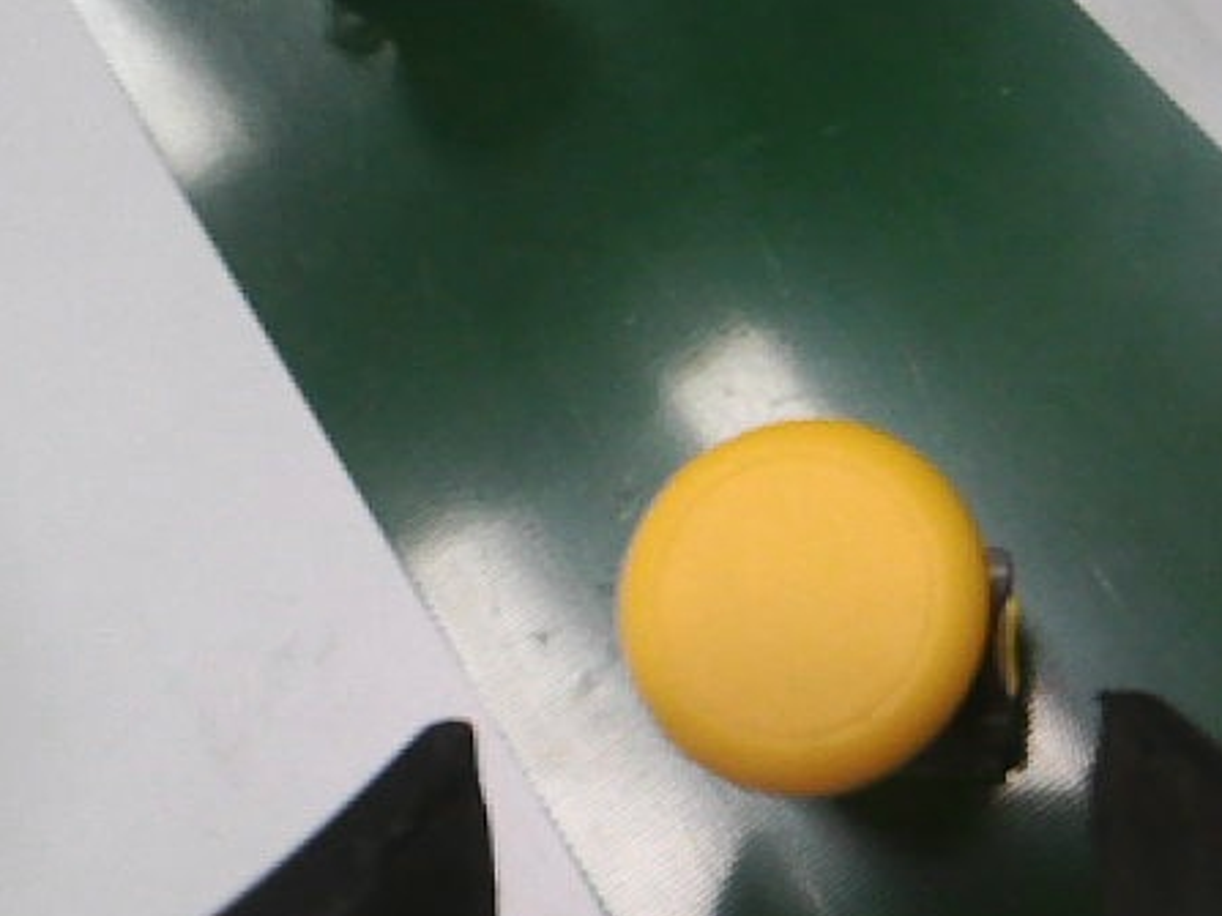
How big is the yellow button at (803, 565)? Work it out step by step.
Actual size: about 3.6 cm
Edges: (803, 422), (803, 794)
Size in the image = 794 - 422 = 372 px
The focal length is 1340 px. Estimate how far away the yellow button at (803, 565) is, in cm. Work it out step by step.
Depth = focal length * actual size / size in the image = 1340 * 3.6 / 372 = 13.0 cm
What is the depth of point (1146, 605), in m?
0.199
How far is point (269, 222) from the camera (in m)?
0.251
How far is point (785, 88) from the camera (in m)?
0.238
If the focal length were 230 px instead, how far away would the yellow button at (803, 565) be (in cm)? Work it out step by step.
Depth = focal length * actual size / size in the image = 230 * 3.6 / 372 = 2.2 cm
